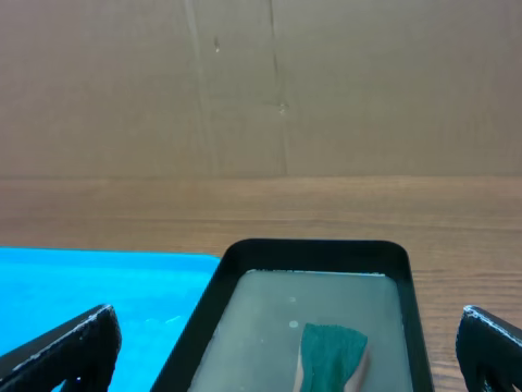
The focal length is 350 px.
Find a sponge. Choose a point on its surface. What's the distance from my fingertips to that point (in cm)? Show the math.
Where the fingertips would meet: pixel (285, 324), depth ~ 9.5 cm
Sponge: pixel (334, 353), depth ~ 28.5 cm
Forward = object depth - fingertip depth = 28.5 - 9.5 = 19.0 cm
Right of the fingertips ~ 3.9 cm
Down from the fingertips ~ 9.4 cm
Straight-line distance = sqrt(forward**2 + right**2 + down**2) = sqrt(19.0**2 + 3.9**2 + 9.4**2) = 21.6 cm
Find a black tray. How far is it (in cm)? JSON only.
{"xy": [271, 255], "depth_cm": 39.6}
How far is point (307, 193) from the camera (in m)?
0.584
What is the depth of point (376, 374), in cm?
27.6
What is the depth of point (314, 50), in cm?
55.0
